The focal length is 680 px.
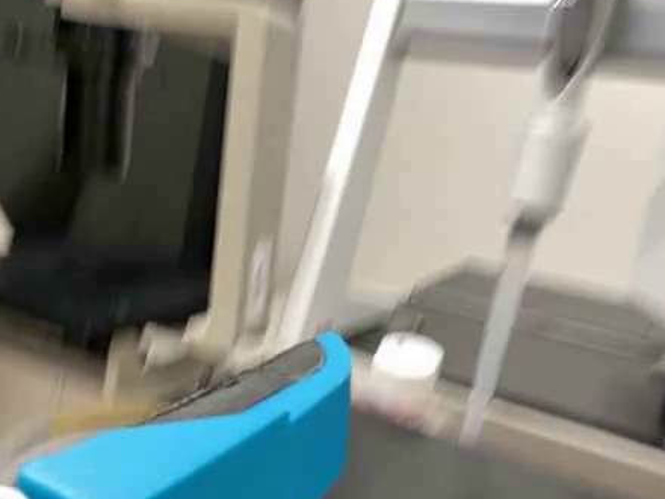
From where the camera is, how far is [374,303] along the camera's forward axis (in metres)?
0.566

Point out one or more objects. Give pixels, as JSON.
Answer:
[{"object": "dish", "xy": [20, 442]}]

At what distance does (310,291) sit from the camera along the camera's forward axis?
45.1 cm

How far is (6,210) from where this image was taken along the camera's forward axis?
3.374 feet

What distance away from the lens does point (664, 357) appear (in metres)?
0.577

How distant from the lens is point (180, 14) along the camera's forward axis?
0.431 metres

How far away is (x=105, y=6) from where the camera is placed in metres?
0.470

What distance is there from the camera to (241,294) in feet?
1.384

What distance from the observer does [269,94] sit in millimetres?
414
